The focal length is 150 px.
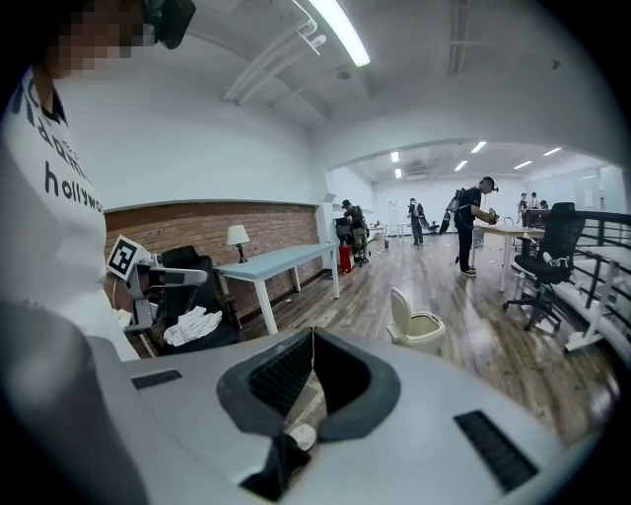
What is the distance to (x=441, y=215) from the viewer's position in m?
5.09

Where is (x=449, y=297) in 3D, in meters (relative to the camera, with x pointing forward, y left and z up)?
(1.406, -1.626, -0.526)

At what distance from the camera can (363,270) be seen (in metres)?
2.92

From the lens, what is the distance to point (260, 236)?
186.9 cm

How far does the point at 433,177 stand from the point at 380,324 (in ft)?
22.55

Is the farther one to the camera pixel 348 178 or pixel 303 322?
pixel 348 178

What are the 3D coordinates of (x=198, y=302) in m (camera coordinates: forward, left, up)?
(0.907, 0.853, -0.356)

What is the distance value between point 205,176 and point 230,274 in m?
1.00

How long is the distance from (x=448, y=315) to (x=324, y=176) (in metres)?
2.83

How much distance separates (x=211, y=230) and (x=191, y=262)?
45.4 cm

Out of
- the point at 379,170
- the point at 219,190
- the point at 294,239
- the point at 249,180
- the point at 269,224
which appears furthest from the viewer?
the point at 379,170

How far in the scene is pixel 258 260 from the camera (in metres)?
1.37

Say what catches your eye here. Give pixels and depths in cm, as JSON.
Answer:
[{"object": "trash bin", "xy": [420, 327], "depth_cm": 78.4}]

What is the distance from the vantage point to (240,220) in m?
1.63

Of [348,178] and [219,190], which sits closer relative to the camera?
[219,190]

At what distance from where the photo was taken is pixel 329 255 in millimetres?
3025

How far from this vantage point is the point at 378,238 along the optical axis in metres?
6.72

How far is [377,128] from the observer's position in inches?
79.22
